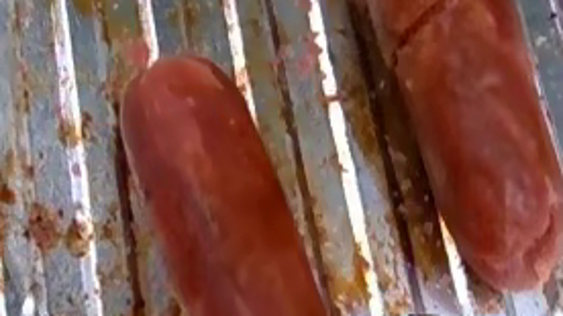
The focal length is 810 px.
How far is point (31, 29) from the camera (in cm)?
11.9
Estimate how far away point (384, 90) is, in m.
0.122
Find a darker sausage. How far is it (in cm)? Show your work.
Pixel: (435, 17)
Endpoints: (384, 52), (516, 10)
Apparent size = sqrt((516 - 384)^2 + (52 - 10)^2) = 139 px
Real size ≈ 1.9 cm
Distance from the camera = focal length * real size / apparent size = 810 * 1.9 / 139 = 11.1 cm
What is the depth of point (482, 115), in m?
0.107
